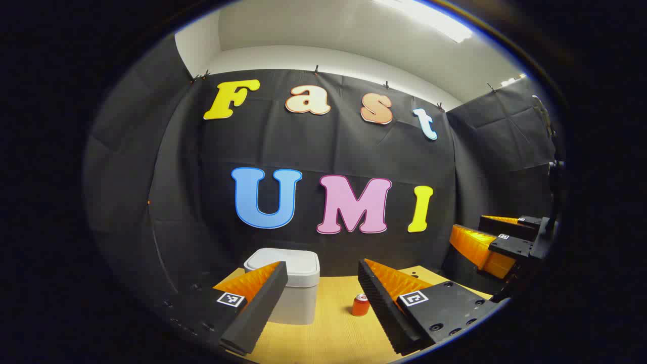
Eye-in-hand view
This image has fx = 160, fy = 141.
**Question:** Depth estimate for pixel (249, 136), please. In millimetres, please. Leave out the unit.
**Answer:** 684

**Question:** Depth estimate for pixel (378, 249), please. In millimetres, please. Leave out the unit.
**Answer:** 793

**Question:** Report the depth value at pixel (442, 222). In millimetres, please. Leave out the unit.
**Answer:** 815

**Question:** What is the true 3D distance from pixel (292, 227) to pixel (420, 175) (millimetres)? Leave out the unit.
**Answer:** 762

**Question:** how far away is pixel (420, 175) from the camera in this shot
In millimetres, please. Leave out the unit.
**Answer:** 798

**Question:** Work out how far pixel (383, 131) is from the camera's viewpoint. In millimetres, please. Leave out the unit.
**Answer:** 788

**Question:** Say the depth of pixel (380, 115). In millimetres, please. Leave out the unit.
**Answer:** 795

